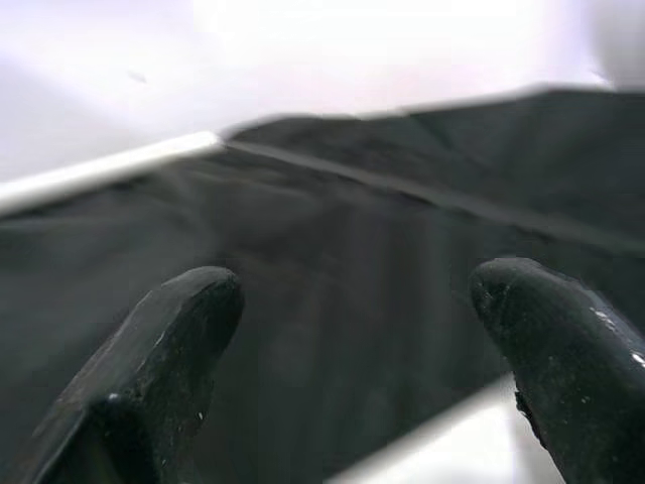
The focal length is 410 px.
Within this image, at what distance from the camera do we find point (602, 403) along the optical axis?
0.060m

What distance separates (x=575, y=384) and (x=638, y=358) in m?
0.011

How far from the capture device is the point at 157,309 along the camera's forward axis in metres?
0.071

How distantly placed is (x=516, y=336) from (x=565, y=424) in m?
0.019

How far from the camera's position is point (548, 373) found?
0.073m

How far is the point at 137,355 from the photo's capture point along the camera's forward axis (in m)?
0.062

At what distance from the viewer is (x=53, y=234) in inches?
13.87

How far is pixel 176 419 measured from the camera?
68mm

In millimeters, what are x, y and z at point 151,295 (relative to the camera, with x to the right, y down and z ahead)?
(-32, 11, 75)

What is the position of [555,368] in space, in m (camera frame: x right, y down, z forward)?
(0.041, 0.023, 0.070)

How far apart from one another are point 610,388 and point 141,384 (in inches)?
2.69

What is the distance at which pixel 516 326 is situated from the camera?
84mm

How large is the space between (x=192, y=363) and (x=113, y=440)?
19mm

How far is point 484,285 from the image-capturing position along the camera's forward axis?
0.312 ft

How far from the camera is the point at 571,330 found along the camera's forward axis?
6.6 centimetres

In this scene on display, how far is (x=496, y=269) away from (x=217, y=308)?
6.3cm

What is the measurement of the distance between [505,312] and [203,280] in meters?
0.065

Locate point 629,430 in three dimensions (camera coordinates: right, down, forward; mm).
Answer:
(43, 27, 56)
